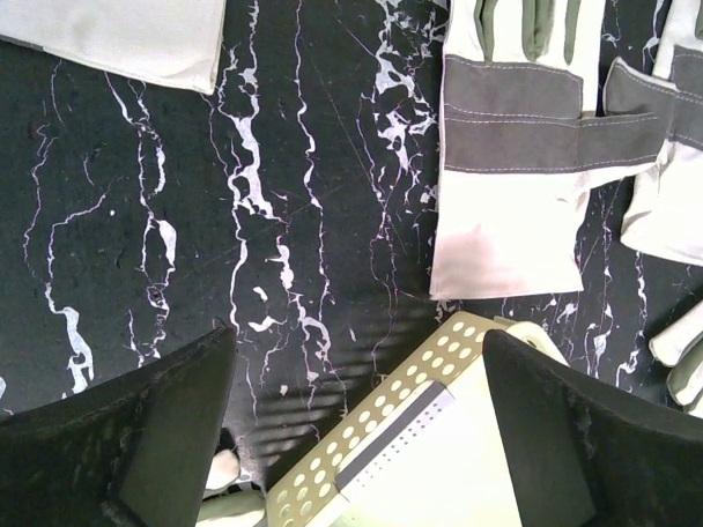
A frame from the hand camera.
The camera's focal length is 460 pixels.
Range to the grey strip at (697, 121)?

From where the picture was taken, the grey strip at (697, 121) is about 14.3 in away.

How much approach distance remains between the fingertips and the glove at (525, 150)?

Depth-wise, along the approach, the glove at (525, 150) lies in front of the fingers by 7.6 in.

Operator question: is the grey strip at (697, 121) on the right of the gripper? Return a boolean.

True

